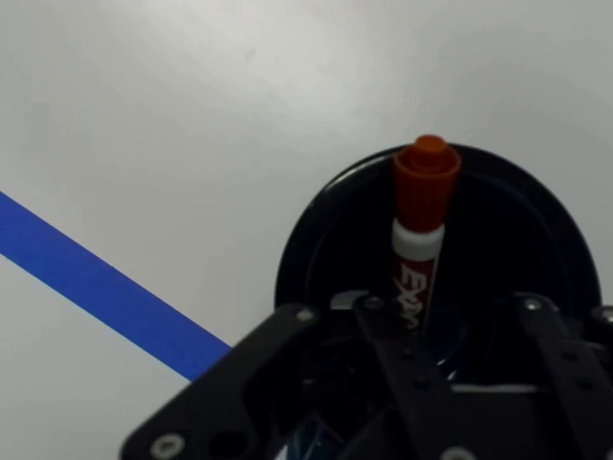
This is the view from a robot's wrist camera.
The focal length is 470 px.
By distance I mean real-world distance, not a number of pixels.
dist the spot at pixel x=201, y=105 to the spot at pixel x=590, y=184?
approximately 0.203 metres

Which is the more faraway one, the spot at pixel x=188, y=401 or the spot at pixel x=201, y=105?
the spot at pixel x=201, y=105

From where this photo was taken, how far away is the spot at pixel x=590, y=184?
approximately 0.233 metres

